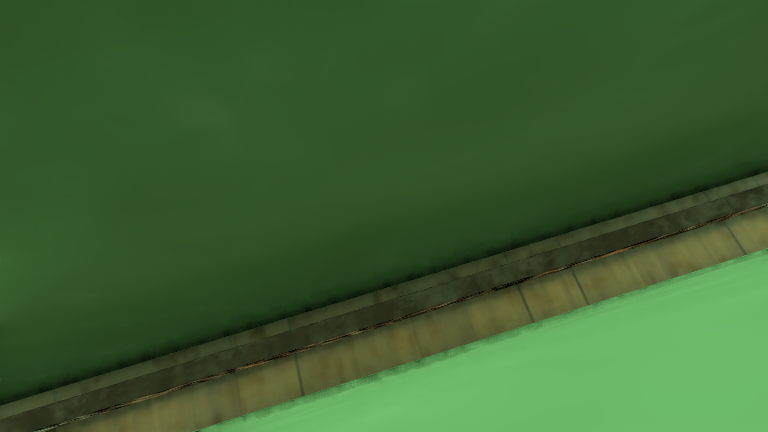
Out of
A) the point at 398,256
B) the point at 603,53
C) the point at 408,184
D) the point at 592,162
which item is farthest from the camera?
the point at 398,256

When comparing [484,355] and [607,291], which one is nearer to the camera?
[484,355]

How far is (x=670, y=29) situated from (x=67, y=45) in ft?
1.20

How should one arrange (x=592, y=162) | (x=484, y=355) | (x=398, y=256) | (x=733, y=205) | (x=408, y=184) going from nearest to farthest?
(x=484, y=355)
(x=408, y=184)
(x=592, y=162)
(x=398, y=256)
(x=733, y=205)

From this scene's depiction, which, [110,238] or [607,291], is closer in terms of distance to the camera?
[110,238]

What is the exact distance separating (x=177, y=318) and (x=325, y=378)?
0.34 meters

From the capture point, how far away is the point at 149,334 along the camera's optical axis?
635 millimetres

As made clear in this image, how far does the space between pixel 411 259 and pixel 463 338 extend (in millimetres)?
261

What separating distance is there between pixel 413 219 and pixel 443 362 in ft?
0.68

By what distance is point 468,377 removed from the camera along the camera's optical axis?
0.439 ft

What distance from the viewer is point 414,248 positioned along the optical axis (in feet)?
2.05

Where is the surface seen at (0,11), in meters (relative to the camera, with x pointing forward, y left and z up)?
(0.140, 0.142, 0.076)

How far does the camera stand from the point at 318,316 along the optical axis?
85.3 centimetres

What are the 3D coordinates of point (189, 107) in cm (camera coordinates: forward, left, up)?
(20.9, 10.8, 6.0)

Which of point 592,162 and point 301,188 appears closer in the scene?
point 301,188

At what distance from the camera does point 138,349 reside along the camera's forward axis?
713 mm

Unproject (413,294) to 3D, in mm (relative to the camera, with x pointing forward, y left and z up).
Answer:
(783, -61, -162)

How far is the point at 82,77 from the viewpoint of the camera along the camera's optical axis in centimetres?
17.4

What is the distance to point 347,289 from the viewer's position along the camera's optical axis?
76.6cm

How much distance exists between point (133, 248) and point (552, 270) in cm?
74.9

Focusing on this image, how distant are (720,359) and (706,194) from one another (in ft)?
3.74

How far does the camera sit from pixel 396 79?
23.7 cm

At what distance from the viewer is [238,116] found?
22.7cm
